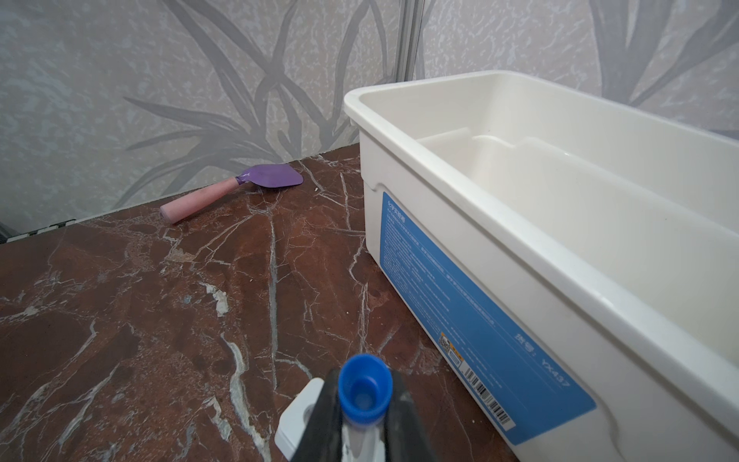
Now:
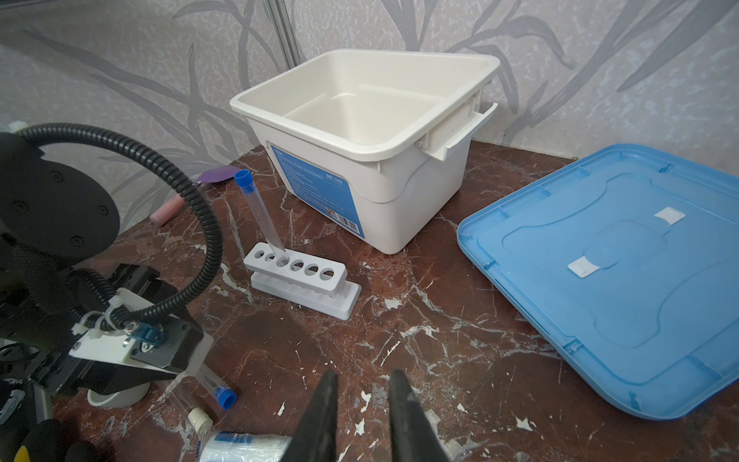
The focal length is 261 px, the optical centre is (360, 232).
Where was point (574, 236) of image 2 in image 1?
out of view
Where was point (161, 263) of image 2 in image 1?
[147, 295]
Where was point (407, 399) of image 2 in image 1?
on the gripper
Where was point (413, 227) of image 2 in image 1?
out of view
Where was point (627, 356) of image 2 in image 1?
out of view
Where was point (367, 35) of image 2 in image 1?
[537, 64]
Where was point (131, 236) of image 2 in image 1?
[128, 222]
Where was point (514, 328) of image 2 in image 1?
out of view
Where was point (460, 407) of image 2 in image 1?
out of view
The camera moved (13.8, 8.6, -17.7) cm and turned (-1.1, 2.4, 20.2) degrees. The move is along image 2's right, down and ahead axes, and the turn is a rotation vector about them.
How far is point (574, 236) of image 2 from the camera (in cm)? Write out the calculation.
In image 1: out of view, so can't triangulate
Depth by eye ≈ 32.6 cm
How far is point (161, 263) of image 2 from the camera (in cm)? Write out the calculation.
In image 1: (147, 295)
Lens distortion: small
Corrected for the turn = (147, 295) rotated by (1.1, -2.4, -20.2) degrees = (165, 365)
Parallax in y = 365 − 263 = 102 px
Pixels from centre = 365 − 232 = 133 px
Depth = (focal length × move down − pixels from centre × move ahead) ÷ parallax = (261 × 8.6 − 133 × (-17.7)) ÷ 102 = (2244.6 − (-2354.1)) ÷ 102 = 4598.7 ÷ 102 = 45.1 cm
